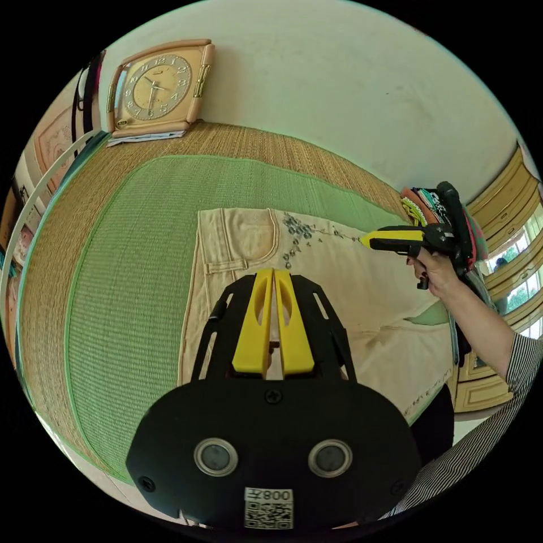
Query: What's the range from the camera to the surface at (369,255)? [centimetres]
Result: 33 cm
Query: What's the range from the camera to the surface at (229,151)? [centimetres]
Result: 34 cm
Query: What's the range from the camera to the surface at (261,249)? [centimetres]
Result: 25 cm
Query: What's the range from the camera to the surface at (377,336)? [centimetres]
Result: 26 cm
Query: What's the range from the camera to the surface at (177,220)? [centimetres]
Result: 23 cm
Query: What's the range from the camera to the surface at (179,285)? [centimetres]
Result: 20 cm
